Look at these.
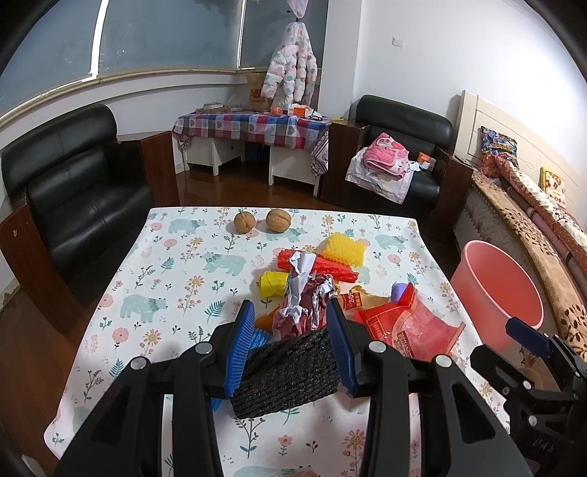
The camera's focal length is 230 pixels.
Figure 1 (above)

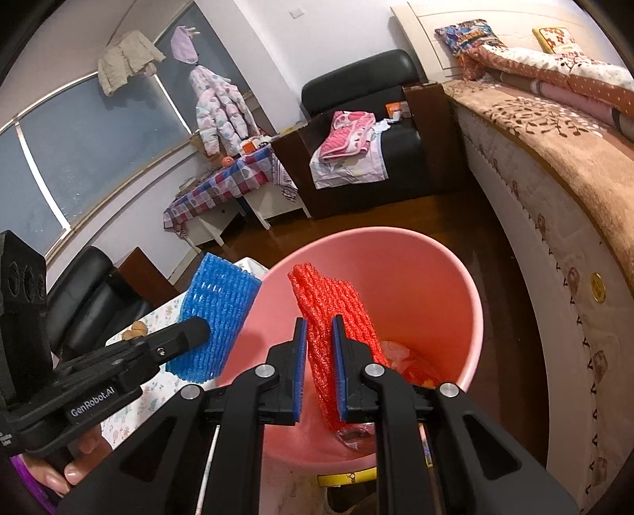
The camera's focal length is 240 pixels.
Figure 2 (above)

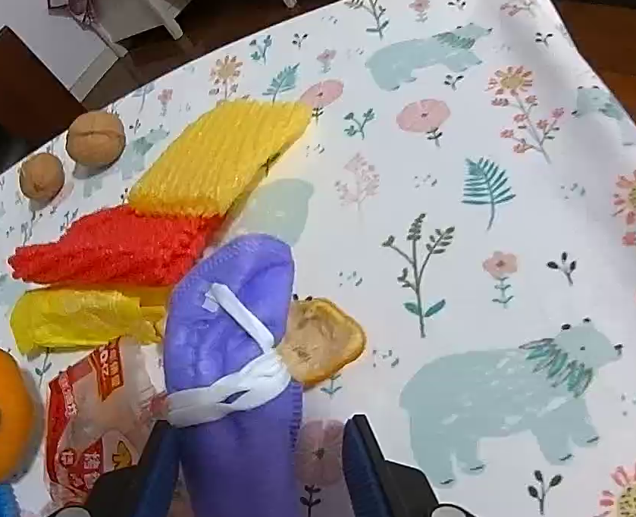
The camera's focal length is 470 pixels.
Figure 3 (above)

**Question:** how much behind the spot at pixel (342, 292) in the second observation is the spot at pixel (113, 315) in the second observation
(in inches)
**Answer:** 38.1 inches

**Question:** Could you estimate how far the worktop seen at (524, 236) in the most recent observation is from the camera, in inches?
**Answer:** 5.7 inches

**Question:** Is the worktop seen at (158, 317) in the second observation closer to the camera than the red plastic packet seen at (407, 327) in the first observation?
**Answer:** No

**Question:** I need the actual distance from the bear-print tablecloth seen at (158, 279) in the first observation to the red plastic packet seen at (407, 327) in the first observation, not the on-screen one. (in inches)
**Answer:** 11.7 inches

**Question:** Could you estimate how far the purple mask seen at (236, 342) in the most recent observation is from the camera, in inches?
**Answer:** 4.8 inches

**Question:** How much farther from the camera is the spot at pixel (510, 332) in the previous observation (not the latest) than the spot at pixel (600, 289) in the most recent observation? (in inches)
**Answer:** 14.5 inches

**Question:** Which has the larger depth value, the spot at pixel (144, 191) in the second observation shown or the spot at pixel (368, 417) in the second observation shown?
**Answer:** The spot at pixel (144, 191) in the second observation shown

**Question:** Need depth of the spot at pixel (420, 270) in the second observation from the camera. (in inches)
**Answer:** 8.6 inches

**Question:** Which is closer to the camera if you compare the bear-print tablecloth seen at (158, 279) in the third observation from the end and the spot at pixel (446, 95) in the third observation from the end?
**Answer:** The bear-print tablecloth seen at (158, 279) in the third observation from the end

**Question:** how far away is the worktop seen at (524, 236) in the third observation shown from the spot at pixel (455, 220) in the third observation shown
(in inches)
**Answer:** 1.0 inches

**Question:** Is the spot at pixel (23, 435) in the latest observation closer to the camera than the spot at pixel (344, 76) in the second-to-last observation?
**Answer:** Yes

